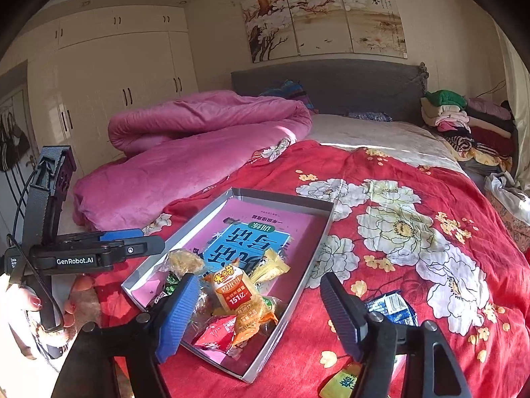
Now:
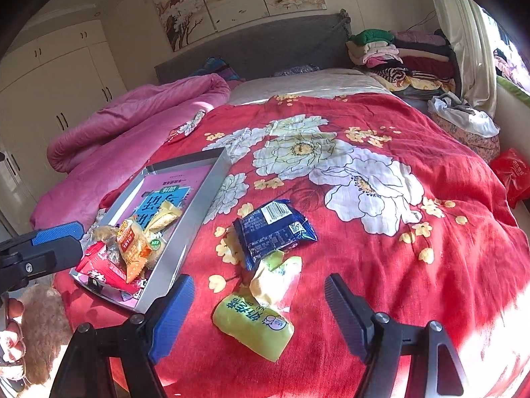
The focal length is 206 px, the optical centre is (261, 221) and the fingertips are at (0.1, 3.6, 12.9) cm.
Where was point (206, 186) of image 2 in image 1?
[319, 247]
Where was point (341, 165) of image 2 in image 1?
[441, 262]
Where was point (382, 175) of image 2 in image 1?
[467, 279]
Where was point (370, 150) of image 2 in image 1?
[459, 249]
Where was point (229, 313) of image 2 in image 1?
[343, 391]
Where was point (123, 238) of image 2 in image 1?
[227, 288]
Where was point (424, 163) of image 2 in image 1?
[495, 272]
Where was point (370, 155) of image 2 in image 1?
[460, 255]
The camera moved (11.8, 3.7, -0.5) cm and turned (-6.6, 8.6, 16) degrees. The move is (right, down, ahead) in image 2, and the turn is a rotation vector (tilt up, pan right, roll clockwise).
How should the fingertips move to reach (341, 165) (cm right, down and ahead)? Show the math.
In image 1: (441, 262)
Lens distortion: too large to triangulate
Depth by eye ≈ 23.9 cm
Right of the camera ≈ 10.2 cm
Down from the camera ≈ -7.1 cm
Offset = (right, down, depth) − fingertips = (10.2, -7.1, 23.9) − (0.1, 3.6, 12.9) = (10.1, -10.7, 11.0) cm
Would the fingertips close on that exact spot? no
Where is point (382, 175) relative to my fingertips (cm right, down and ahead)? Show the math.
In image 1: (467, 279)
Lens distortion: too large to triangulate
Depth by eye ≈ 21.4 cm
Right of the camera ≈ 14.7 cm
Down from the camera ≈ -5.6 cm
Offset = (right, down, depth) − fingertips = (14.7, -5.6, 21.4) − (0.1, 3.6, 12.9) = (14.6, -9.2, 8.5) cm
Would the fingertips close on that exact spot? no
